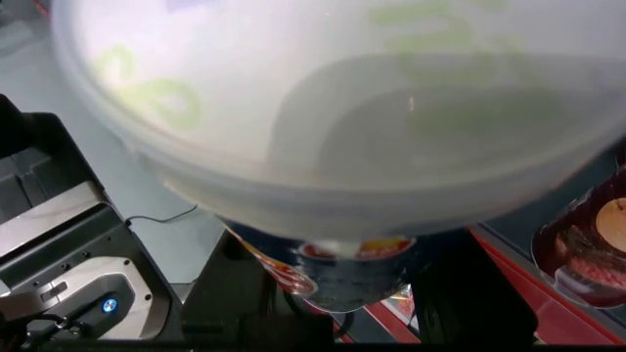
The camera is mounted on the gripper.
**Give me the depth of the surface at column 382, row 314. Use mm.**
About 622 mm.

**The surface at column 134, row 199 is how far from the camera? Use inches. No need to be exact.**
About 53 in.

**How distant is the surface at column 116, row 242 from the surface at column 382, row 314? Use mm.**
About 480 mm.

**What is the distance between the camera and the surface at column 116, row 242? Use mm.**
About 476 mm.

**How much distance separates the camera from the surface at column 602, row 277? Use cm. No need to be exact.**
About 18 cm.

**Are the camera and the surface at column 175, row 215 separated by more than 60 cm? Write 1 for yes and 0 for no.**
1

